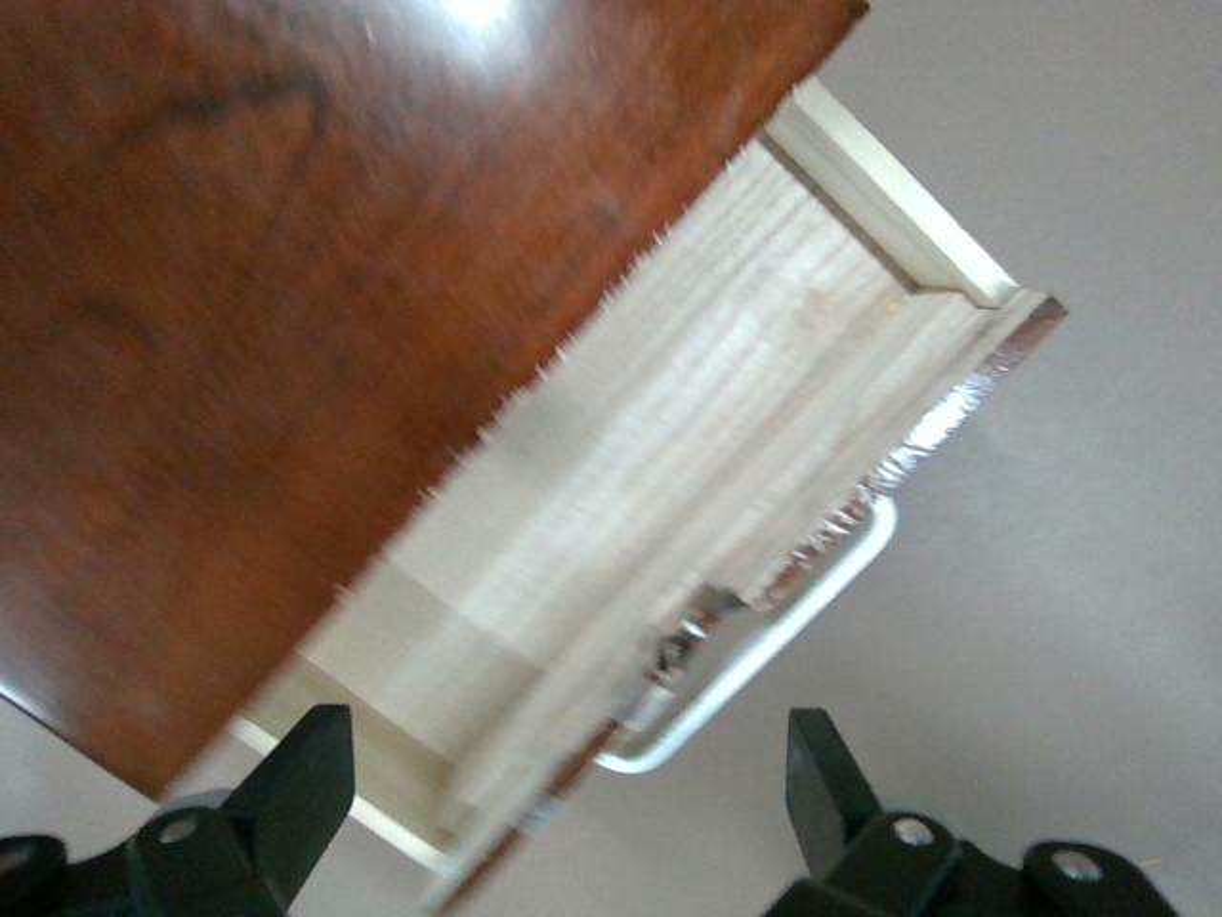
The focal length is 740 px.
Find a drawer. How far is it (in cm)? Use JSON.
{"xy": [783, 354], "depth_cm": 30.4}
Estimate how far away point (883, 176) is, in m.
0.238
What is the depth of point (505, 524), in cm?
32.5
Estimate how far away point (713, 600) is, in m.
0.272
